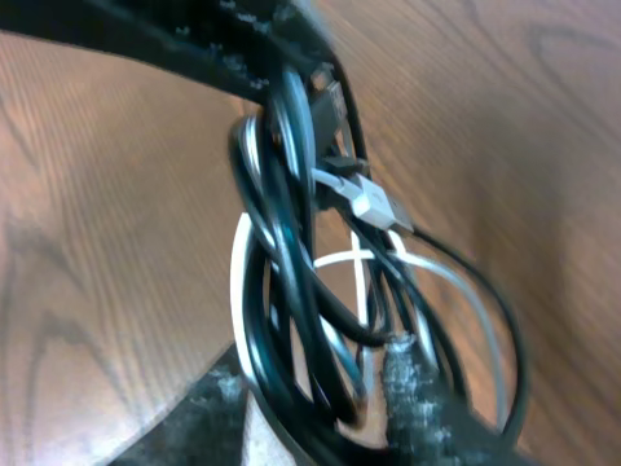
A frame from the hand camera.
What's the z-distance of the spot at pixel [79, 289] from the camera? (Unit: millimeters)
323
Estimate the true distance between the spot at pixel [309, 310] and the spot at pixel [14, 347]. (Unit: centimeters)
32.9
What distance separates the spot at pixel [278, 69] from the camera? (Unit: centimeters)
8.4
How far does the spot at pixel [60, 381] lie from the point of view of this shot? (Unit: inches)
11.6
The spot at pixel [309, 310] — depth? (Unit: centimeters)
7.8
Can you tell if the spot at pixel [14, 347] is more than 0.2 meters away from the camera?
yes
